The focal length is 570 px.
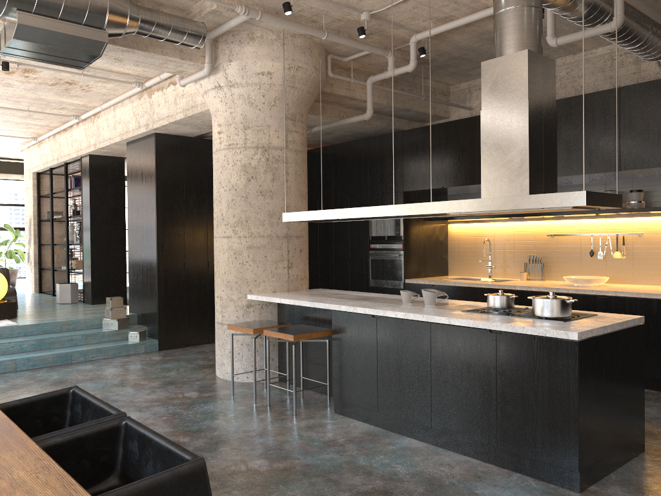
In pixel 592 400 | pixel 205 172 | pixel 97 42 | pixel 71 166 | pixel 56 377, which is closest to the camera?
pixel 592 400

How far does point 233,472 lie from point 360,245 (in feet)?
17.2

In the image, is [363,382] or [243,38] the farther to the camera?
[243,38]

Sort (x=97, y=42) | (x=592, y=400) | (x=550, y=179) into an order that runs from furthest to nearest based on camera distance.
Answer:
(x=97, y=42) > (x=550, y=179) > (x=592, y=400)

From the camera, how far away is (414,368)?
4279 millimetres

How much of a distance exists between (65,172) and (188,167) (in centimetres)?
383

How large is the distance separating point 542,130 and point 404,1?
7.57 feet

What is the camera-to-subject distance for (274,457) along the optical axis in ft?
13.1

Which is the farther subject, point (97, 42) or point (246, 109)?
point (246, 109)

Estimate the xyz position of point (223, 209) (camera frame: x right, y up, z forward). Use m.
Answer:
(-1.17, 0.42, 6.23)

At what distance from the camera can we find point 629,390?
3.83 metres

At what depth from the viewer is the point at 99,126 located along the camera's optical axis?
29.9ft

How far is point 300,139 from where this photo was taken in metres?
6.36

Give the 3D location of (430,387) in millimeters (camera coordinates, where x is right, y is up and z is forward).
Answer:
(731, -1013, 4169)

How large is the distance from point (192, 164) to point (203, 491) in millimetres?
6748

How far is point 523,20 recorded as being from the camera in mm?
3962

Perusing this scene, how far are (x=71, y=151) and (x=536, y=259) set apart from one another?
7.95 metres

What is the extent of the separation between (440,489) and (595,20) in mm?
3959

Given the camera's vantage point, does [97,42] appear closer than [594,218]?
Yes

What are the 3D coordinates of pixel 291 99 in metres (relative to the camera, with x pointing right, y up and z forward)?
(-0.42, 1.61, 6.18)

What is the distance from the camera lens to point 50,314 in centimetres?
848

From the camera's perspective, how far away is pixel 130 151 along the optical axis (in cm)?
852

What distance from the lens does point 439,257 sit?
8517 millimetres
